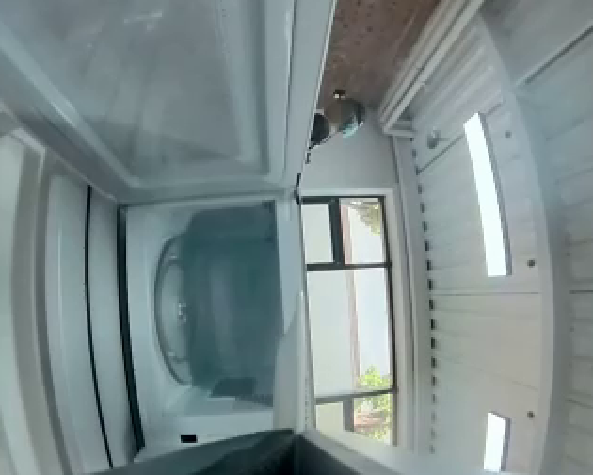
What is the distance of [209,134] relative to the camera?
9.16 inches

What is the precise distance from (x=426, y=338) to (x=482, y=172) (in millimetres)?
1811

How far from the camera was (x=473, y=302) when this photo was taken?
2.13 metres

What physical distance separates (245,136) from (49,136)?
6.41 inches

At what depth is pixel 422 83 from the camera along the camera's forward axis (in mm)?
2423

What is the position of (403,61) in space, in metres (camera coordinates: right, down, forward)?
(1.021, -1.738, 2.544)

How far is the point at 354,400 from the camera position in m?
2.68

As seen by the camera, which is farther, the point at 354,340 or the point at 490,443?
the point at 354,340

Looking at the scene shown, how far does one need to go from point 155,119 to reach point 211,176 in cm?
9.0

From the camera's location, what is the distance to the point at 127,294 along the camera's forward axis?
30.4 centimetres

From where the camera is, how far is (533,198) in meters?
1.42

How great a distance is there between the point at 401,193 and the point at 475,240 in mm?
1057

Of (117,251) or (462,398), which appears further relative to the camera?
(462,398)

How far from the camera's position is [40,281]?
0.682 ft

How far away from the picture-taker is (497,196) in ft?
5.00

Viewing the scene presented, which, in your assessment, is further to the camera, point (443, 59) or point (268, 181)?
point (443, 59)

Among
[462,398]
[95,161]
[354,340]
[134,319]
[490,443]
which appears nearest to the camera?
[95,161]

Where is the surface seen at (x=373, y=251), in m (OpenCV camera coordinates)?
(0.856, 0.144, 3.101)

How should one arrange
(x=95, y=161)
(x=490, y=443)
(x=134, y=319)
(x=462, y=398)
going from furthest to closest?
(x=462, y=398) → (x=490, y=443) → (x=134, y=319) → (x=95, y=161)

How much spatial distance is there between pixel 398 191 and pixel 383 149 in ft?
1.72

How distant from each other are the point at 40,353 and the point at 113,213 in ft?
0.59

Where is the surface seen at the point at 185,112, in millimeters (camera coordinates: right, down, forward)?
(-83, -97, 205)

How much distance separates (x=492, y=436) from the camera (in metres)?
1.30
